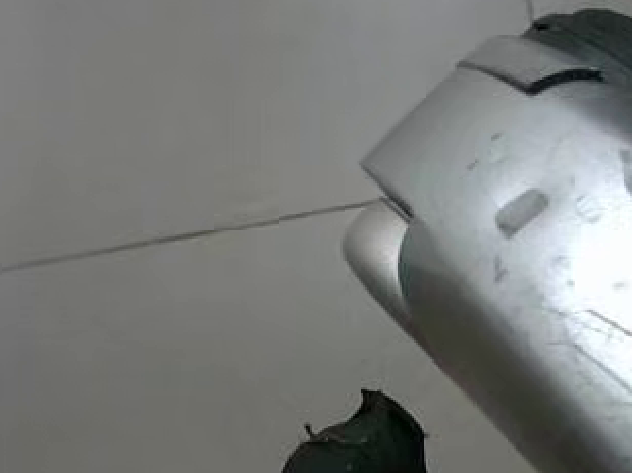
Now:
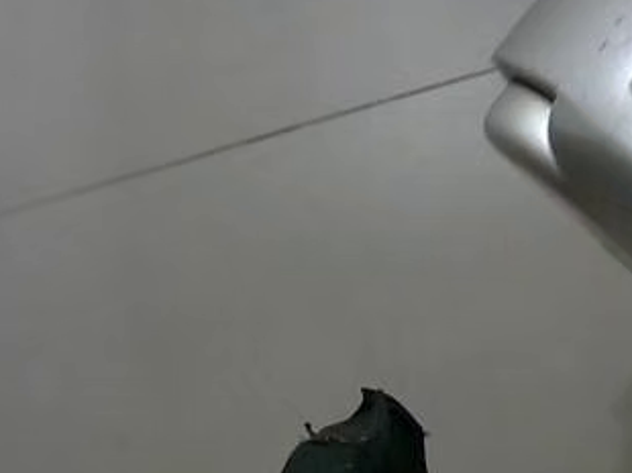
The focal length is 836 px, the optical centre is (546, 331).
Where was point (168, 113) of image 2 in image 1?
[86, 201]
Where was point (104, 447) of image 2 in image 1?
out of view
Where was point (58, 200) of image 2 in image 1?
out of view
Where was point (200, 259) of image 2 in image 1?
[95, 362]
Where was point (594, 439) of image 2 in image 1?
out of view
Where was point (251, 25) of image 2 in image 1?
[187, 119]
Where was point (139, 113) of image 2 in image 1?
[56, 198]
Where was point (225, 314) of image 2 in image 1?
[111, 426]
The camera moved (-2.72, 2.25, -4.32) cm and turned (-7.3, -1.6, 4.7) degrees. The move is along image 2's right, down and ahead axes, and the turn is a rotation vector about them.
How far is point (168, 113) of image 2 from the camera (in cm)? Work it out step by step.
Same point in image 1: (86, 201)
Lens distortion: small
With the camera's turn undone = (86, 201) rotated by (7.3, 1.6, -4.7) degrees = (91, 130)
Shift in x = 91 - 168 = -77 px
Pixels from centre = 91 - 546 = -455 px
Depth = (focal length * move right - pixels from centre * move ahead) / shift = (836 * (-2.72) - (-455) * (-4.32)) / (-77) = (-2273.92 - 1965.6) / (-77) = -4239.52 / (-77) = 55.1 cm
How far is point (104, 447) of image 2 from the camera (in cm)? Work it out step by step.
Same point in image 1: out of view, so can't triangulate
Depth ~ 53.2 cm
